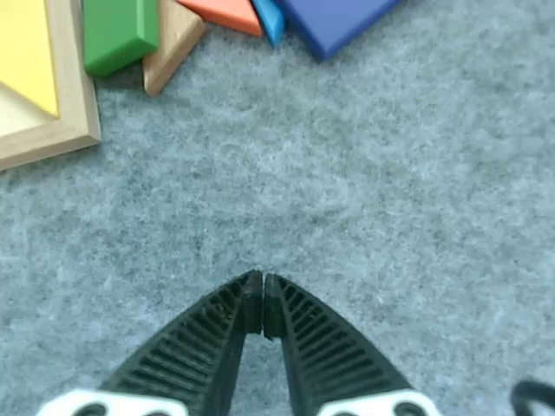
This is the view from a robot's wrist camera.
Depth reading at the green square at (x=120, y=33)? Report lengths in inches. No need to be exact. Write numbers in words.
Six inches
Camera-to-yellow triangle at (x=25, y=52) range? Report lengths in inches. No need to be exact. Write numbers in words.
Six inches
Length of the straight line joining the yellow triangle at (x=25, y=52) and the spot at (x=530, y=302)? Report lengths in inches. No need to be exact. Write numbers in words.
Eight inches
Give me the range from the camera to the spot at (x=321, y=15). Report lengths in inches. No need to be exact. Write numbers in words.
Six inches
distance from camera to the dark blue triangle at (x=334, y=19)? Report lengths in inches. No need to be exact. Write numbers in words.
Five inches
